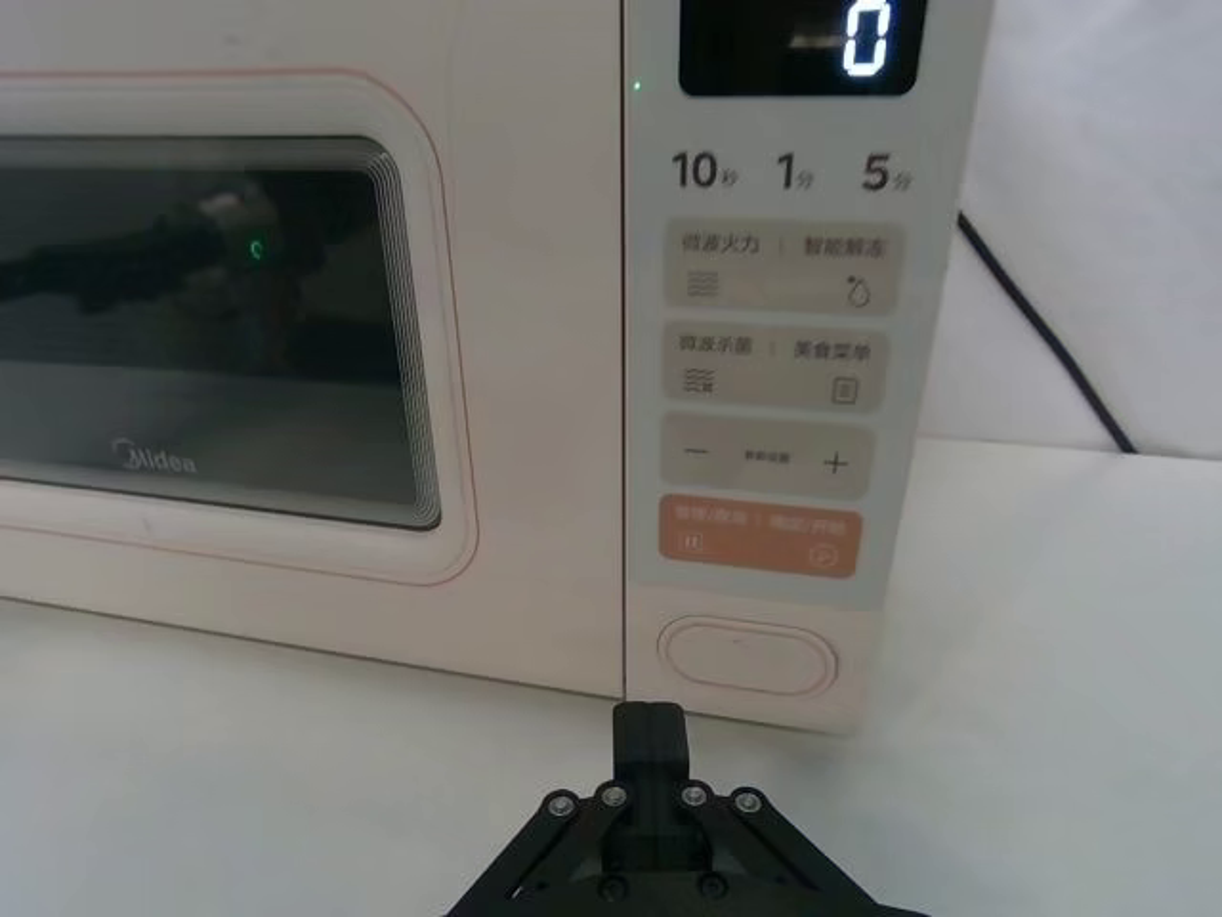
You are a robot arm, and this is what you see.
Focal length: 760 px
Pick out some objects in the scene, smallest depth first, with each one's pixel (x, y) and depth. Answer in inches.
- white microwave oven: [568, 344]; 8.2 in
- black cable: [972, 235]; 16.9 in

